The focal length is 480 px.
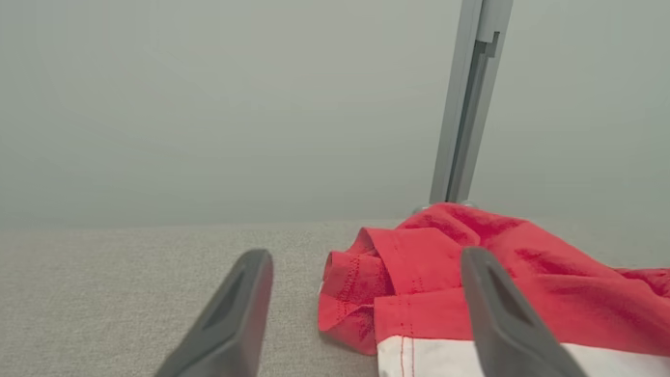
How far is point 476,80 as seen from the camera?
0.685m

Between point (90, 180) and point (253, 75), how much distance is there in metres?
0.247

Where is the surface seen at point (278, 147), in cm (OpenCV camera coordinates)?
(-7.5, -5.5, 65.8)

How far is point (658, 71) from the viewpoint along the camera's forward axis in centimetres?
70.6

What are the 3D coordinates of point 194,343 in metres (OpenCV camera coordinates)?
(-0.022, 0.025, 0.078)

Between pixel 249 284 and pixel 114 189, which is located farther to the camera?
pixel 114 189

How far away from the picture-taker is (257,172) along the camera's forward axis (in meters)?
0.669

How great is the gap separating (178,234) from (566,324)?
0.925 ft

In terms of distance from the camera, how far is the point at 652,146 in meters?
0.765

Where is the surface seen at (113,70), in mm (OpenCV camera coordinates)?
(-258, -137, 581)

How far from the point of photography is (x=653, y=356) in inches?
8.36

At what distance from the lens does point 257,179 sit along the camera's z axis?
673 mm

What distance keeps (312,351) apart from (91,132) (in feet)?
1.566

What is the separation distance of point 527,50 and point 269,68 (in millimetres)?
365

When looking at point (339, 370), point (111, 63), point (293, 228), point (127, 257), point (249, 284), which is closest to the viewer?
point (249, 284)

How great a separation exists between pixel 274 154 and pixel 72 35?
0.268 meters

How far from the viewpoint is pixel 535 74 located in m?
0.688

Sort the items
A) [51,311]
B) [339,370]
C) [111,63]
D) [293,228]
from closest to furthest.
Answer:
1. [339,370]
2. [51,311]
3. [293,228]
4. [111,63]

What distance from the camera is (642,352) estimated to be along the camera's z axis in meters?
0.214

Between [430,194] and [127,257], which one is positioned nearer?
[127,257]

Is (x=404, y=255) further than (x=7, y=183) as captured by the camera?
No

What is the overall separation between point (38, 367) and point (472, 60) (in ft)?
2.021

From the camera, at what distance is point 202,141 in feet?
2.088
